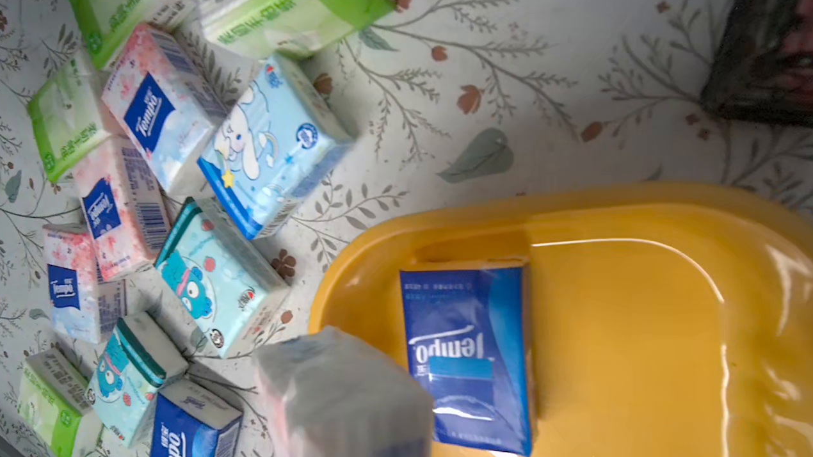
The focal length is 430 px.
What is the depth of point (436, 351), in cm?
18.4
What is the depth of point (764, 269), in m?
0.125
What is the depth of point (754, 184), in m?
0.159
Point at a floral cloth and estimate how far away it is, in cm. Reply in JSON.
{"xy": [529, 79], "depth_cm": 18.8}
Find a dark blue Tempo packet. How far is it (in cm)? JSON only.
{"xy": [465, 308], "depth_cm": 17.5}
